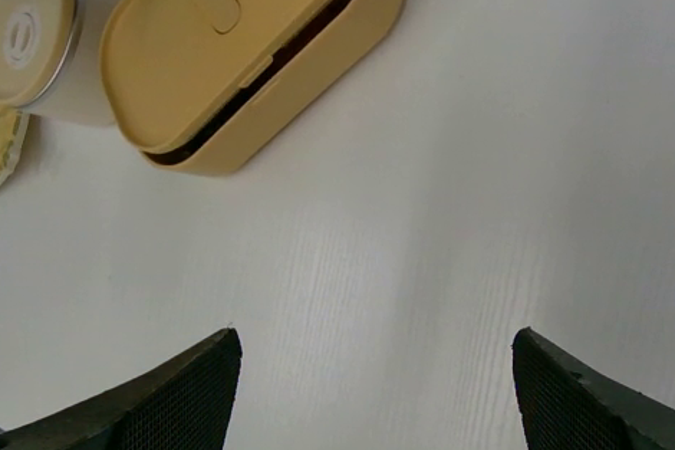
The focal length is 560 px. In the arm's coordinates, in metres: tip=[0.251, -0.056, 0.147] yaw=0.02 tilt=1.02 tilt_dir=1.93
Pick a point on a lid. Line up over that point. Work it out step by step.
Lid: at (236, 19)
Going straight down, the gripper lands at: (509, 326)
Offset right in the picture ≈ -0.130 m
Offset up in the picture ≈ 0.159 m
Picture right, in the arm's axes = (cos(yaw), sin(yaw)) = (cos(0.02), sin(0.02)) = (1.000, 0.020)
Picture up, in the arm's axes = (-sin(yaw), cos(yaw)) = (-0.020, 1.000)
Move = offset right * picture right + offset up * picture up = -0.130 * (1.000, 0.020) + 0.159 * (-0.020, 1.000) = (-0.133, 0.156) m
New position = tip + move = (0.251, -0.056) + (-0.133, 0.156) = (0.118, 0.100) m
Length of the move = sqrt((-0.133)^2 + 0.156^2) = 0.205 m
Lined up already (within 0.02 m)? 0.205 >= 0.02, so no
